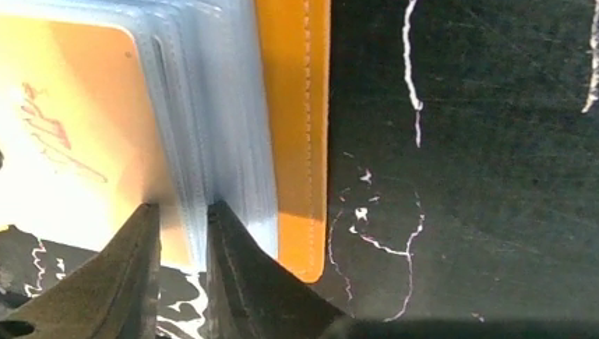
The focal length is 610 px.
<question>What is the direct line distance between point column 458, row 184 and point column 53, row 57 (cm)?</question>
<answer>8.6cm</answer>
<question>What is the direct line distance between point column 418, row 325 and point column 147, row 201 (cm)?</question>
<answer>10.9cm</answer>
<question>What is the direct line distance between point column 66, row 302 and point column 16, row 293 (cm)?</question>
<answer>19.7cm</answer>
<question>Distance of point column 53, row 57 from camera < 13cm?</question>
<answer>Yes</answer>
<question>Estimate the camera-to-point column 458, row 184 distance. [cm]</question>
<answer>13.5cm</answer>
